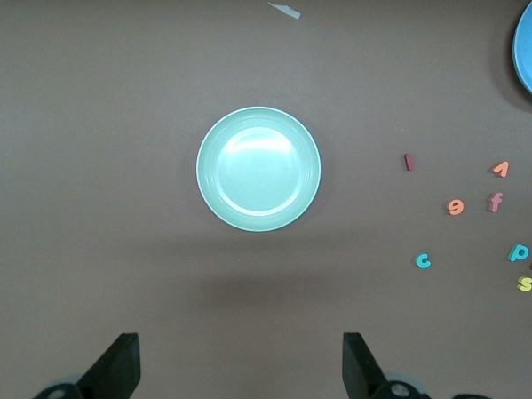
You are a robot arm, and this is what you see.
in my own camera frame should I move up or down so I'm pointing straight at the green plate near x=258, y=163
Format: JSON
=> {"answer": "up"}
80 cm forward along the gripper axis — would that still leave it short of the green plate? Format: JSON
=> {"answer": false}
